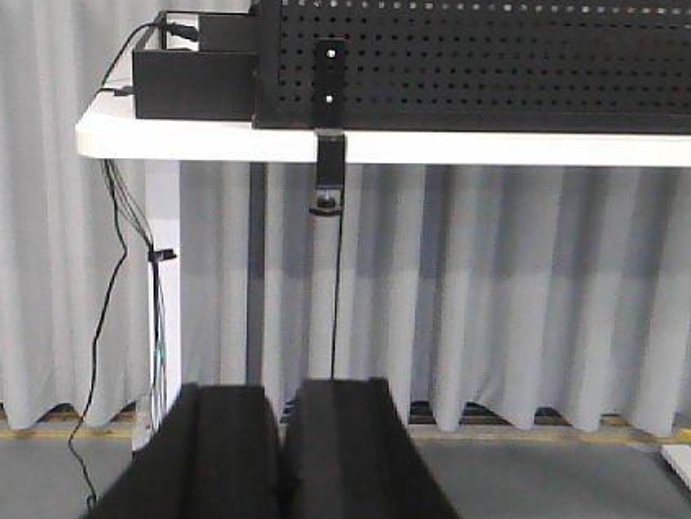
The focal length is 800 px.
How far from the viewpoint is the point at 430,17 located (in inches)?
31.91

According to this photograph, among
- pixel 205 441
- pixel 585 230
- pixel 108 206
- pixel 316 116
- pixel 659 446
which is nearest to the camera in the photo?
pixel 205 441

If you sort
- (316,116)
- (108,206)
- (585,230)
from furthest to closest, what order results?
(585,230), (108,206), (316,116)

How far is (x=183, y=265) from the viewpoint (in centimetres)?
164.5

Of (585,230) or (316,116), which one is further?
(585,230)

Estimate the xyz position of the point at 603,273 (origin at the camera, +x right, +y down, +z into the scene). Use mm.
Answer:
(535, 28, 1740)

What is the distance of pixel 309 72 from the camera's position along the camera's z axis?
81.6cm

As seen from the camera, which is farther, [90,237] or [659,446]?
[659,446]

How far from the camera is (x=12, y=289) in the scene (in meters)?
1.597

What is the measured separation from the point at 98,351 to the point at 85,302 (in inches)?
5.09

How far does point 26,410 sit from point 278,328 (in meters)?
0.574

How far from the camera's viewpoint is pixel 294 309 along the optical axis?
5.571ft

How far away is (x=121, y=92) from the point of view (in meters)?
0.959

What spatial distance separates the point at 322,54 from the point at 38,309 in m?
1.096

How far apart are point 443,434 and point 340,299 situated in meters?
0.423

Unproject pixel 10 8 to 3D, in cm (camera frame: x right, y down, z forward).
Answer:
(-61.3, -46.0, 143.0)

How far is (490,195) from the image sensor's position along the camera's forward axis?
166.0 cm

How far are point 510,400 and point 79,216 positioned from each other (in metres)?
1.014

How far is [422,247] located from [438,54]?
0.888 meters

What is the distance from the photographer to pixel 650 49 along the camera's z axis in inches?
33.72

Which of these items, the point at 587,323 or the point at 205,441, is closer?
the point at 205,441

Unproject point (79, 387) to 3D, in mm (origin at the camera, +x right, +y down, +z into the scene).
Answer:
(-580, 280, 1732)

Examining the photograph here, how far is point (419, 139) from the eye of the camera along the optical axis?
83.8cm
